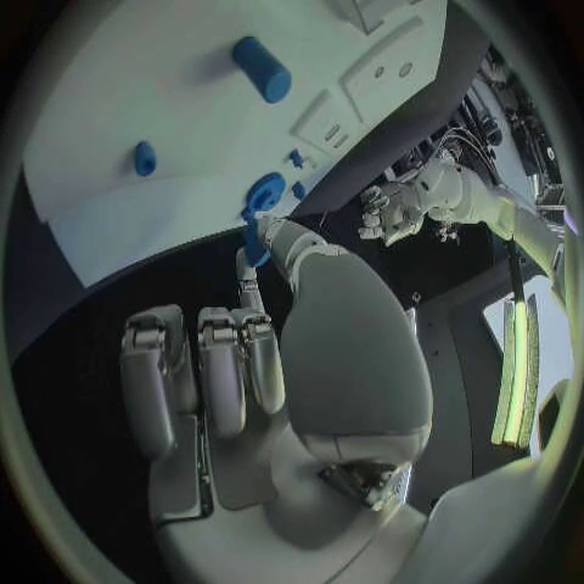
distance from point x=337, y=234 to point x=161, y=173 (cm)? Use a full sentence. As the crow flies, point x=337, y=234 to point x=161, y=173 is 143.3 cm.
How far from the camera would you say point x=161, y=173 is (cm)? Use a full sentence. Point x=161, y=173 has a depth from the camera of 8.5 cm.
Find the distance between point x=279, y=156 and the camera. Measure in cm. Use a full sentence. In camera coordinates, point x=279, y=156 has a depth of 17.4 cm.
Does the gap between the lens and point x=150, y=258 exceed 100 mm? yes
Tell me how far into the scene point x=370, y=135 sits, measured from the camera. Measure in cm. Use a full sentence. The depth of point x=370, y=135 is 22.5 cm.
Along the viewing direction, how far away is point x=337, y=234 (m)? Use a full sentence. From the lens, point x=337, y=234 is about 1.373 m away.
